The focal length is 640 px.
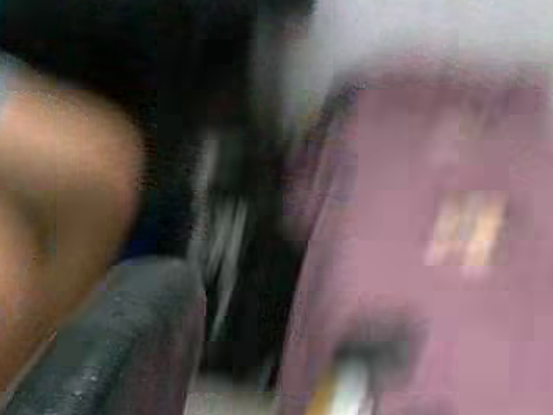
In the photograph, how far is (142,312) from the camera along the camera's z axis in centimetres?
8.0

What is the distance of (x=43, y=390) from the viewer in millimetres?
65

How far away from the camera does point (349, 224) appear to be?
0.83 meters

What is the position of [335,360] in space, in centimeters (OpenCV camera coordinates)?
(5.2, 13.6, 55.4)

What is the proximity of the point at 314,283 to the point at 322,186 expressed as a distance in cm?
30.2

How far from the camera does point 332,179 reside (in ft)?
3.33

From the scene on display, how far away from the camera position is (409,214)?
0.85 m

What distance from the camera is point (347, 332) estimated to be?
1.945 feet

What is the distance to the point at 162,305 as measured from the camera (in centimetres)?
8.4

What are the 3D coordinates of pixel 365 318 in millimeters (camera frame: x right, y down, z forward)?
(86, 108, 611)

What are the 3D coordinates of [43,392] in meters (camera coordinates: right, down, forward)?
(-0.023, 0.018, 0.065)

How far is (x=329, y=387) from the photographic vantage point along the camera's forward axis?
522mm

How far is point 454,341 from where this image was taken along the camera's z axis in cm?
54.6

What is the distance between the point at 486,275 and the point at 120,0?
695 millimetres
